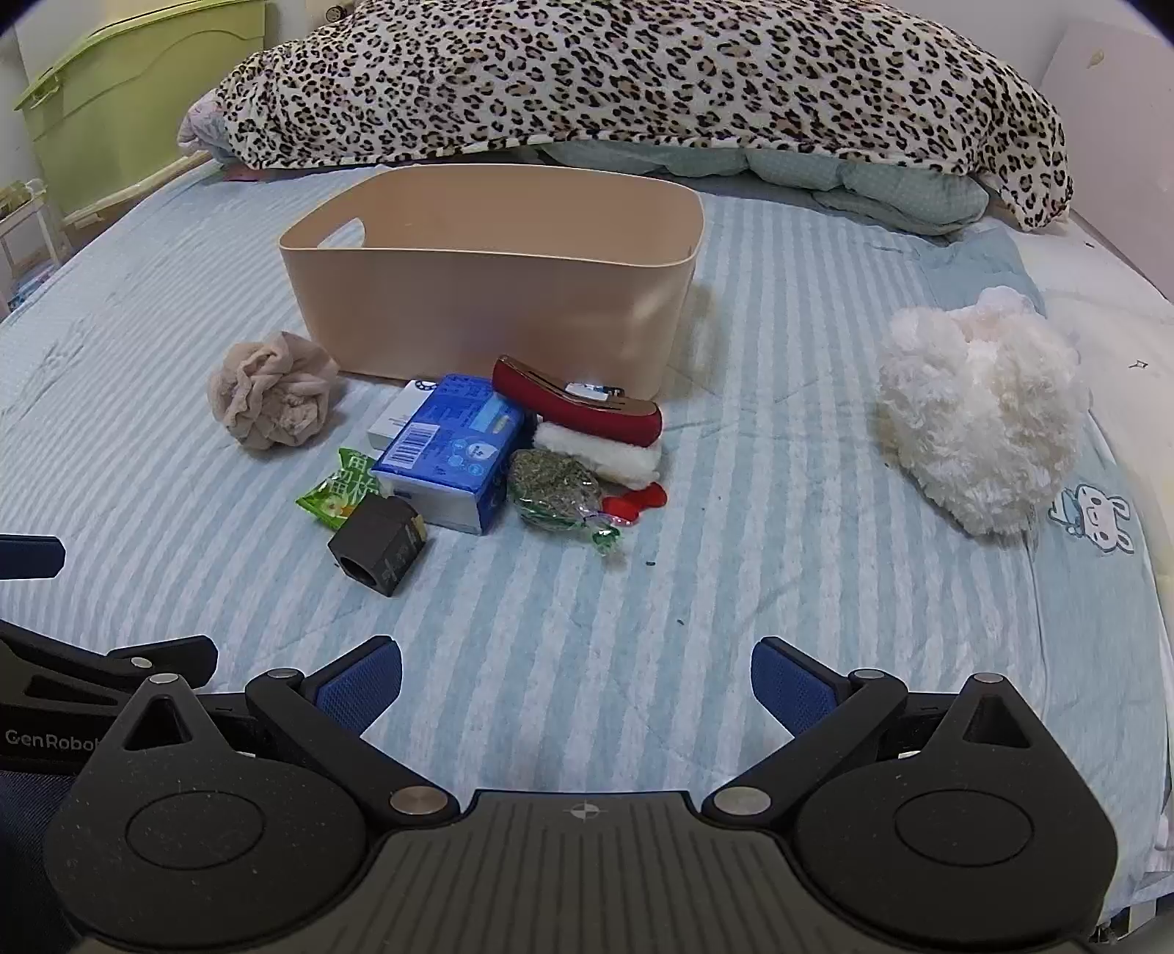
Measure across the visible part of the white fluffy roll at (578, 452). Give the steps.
Real span ~ 7.3 cm
Edge pixels: (533, 444), (660, 468)
Span in the image = sqrt((660 - 533)**2 + (468 - 444)**2) = 129 px
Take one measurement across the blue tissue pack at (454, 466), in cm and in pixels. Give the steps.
Real span ~ 8.5 cm
Edge pixels: (419, 511), (507, 399)
Span in the image = sqrt((507 - 419)**2 + (511 - 399)**2) = 142 px
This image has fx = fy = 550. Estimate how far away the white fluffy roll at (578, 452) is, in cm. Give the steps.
Depth = focal length * real span / span in the image = 550 * 7.3 / 129 = 31.1 cm
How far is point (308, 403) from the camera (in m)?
0.34
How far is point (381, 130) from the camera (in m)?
0.67
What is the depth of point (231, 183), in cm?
74.6
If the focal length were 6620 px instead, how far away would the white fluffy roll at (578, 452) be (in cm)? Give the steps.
Depth = focal length * real span / span in the image = 6620 * 7.3 / 129 = 374.6 cm
